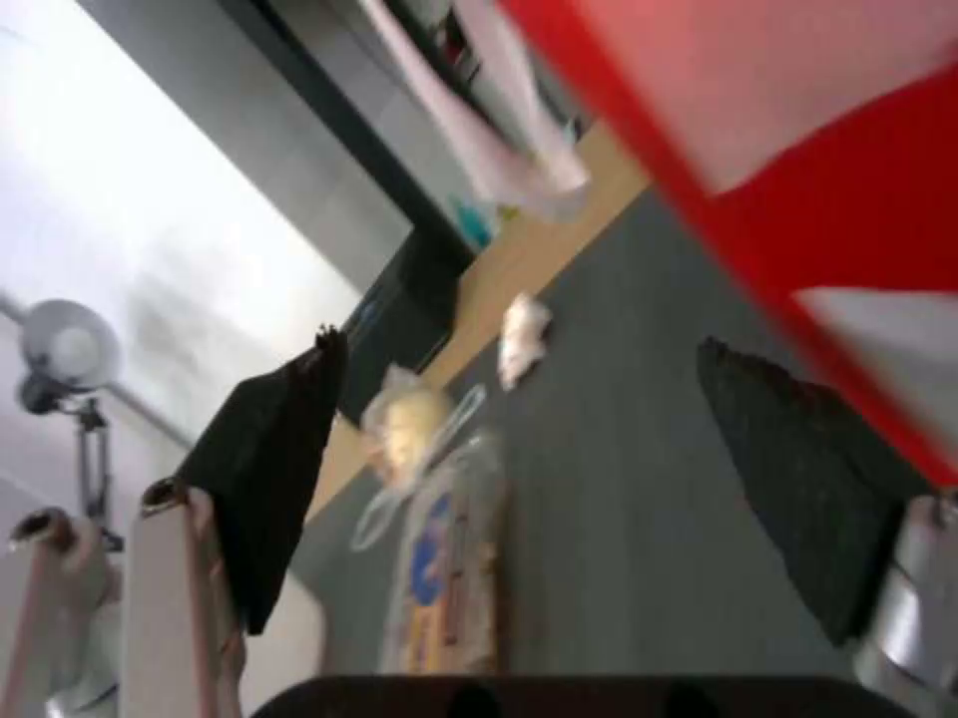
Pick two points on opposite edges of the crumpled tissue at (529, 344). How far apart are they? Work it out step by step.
Actual size ≈ 4.4 cm
Edges: (499, 339), (546, 347)
Size in the image = √((546 − 499)² + (347 − 339)²) = 48 px
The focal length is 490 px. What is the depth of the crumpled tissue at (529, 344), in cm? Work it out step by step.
Distance from the camera = focal length × actual size ÷ size in the image = 490 × 4.4 ÷ 48 = 44.9 cm
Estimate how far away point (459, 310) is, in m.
0.684
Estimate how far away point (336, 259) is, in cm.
80.7
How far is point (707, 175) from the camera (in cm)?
8.8
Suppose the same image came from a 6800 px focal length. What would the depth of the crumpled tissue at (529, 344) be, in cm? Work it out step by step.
Distance from the camera = focal length × actual size ÷ size in the image = 6800 × 4.4 ÷ 48 = 623.3 cm
